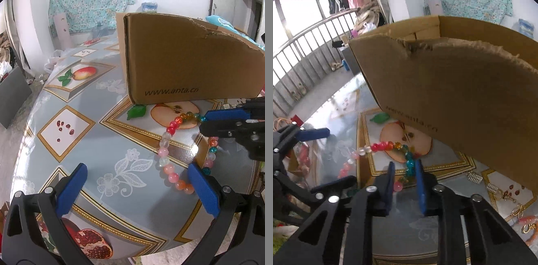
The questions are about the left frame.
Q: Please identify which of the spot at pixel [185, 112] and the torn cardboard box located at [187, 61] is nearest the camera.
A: Closer: the torn cardboard box located at [187, 61]
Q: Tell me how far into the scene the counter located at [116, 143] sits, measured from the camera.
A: Estimated at 137 mm.
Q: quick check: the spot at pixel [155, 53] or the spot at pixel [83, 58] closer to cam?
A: The spot at pixel [155, 53], I think.
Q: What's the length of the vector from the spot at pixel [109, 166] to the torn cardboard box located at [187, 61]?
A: Around 143 mm, point to point.
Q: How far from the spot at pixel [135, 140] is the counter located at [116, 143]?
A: approx 21 mm
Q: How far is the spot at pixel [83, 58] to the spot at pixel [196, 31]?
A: 298 mm or so.
